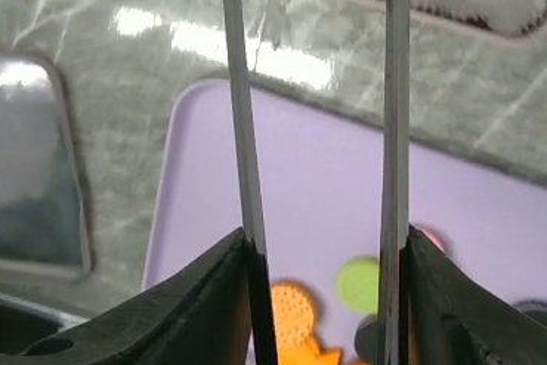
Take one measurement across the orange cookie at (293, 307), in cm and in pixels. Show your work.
True span: about 4.5 cm
Endpoints: (291, 282), (297, 344)
Span in pixels = sqrt((297 - 291)^2 + (344 - 282)^2) = 62 px
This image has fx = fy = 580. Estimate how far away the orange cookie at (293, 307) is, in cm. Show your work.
Distance from the camera = focal length * true span / span in pixels = 580 * 4.5 / 62 = 42.1 cm
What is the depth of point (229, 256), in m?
0.121
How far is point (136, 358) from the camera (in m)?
0.071
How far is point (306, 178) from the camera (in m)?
0.388
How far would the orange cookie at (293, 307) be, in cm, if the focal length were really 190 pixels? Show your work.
Distance from the camera = focal length * true span / span in pixels = 190 * 4.5 / 62 = 13.8 cm
